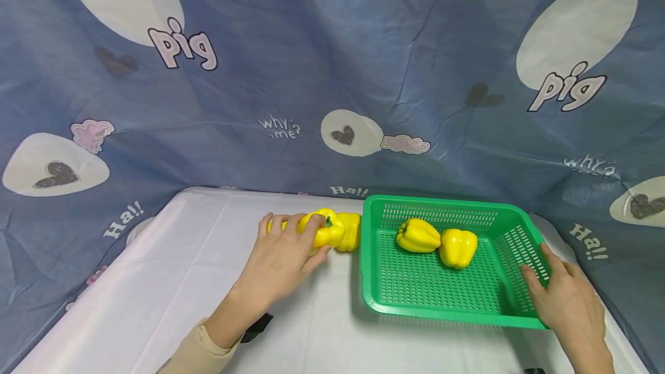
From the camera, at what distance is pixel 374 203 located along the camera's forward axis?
54.1cm

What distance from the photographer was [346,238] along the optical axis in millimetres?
530

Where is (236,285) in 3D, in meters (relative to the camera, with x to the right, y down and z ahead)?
(-0.127, 0.137, 0.310)

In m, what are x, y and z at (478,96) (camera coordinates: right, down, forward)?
(0.227, -0.162, 0.403)

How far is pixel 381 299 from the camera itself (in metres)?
0.49

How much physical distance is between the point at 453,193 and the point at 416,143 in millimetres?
228

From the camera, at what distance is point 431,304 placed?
1.583ft

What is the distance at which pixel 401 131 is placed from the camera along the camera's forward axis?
44.3 centimetres

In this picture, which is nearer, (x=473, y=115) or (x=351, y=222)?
(x=473, y=115)

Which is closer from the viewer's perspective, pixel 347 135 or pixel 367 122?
pixel 367 122

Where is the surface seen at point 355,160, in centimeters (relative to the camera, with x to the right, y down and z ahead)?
(3.8, -6.5, 55.4)

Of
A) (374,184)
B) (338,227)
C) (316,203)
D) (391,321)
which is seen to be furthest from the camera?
(316,203)

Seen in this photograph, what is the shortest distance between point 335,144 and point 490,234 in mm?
428

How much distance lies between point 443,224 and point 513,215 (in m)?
0.14

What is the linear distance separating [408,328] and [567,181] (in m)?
0.47

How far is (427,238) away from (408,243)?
1.68 inches

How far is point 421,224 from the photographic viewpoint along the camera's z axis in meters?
0.54

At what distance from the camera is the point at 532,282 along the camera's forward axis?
412 millimetres

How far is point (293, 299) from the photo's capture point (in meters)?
0.49

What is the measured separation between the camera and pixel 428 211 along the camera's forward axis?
0.61m

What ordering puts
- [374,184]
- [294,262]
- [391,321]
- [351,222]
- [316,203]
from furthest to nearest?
[316,203] → [374,184] → [351,222] → [391,321] → [294,262]

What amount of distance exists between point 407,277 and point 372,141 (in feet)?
1.06
